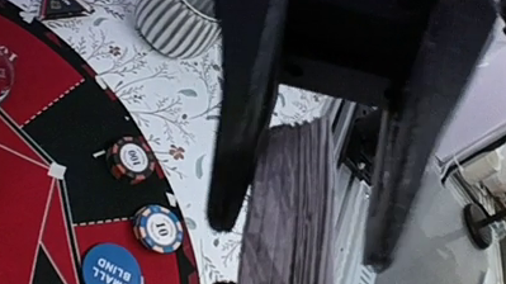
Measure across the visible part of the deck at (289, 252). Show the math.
Physical span ≈ 1.9 cm
Endpoints: (241, 252), (333, 253)
Span in pixels = √((333 - 241)² + (253 - 252)²) = 92 px
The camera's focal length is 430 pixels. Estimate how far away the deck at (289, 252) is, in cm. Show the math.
Distance from the camera = focal length × physical span / span in pixels = 430 × 1.9 / 92 = 8.9 cm
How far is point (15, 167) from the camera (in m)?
0.280
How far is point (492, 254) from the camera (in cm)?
85.6
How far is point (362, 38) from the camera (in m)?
0.144
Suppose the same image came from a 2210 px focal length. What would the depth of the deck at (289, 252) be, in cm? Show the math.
Distance from the camera = focal length × physical span / span in pixels = 2210 × 1.9 / 92 = 45.6 cm
